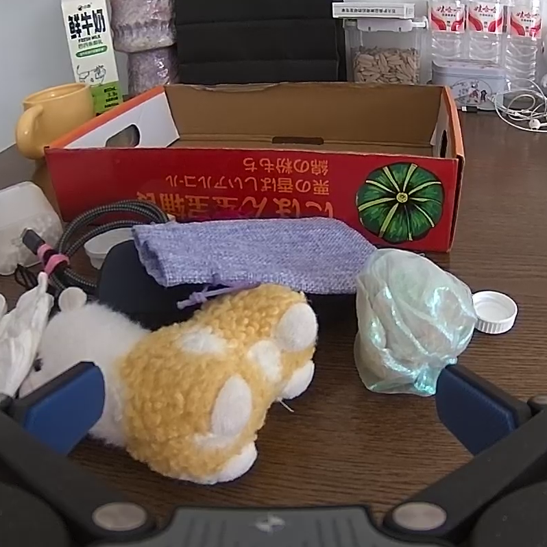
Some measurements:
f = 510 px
The width across the plastic bag at pixel (417, 319) works out to 0.054 meters.
The camera is separated from the cardboard box at pixel (367, 155) by 0.319 meters.
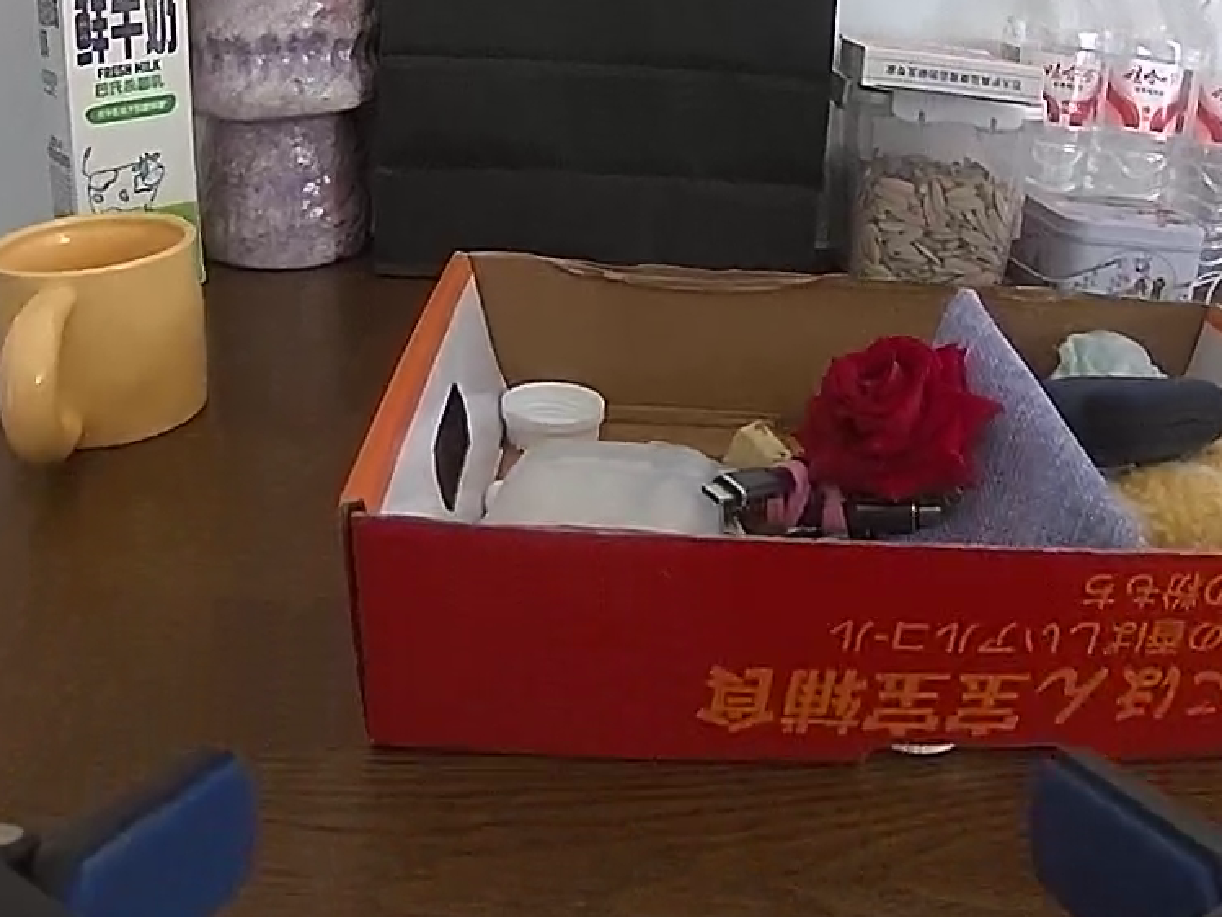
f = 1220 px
The width across the red rose works out to 0.054 meters.
The camera is separated from the red rose by 0.353 meters.
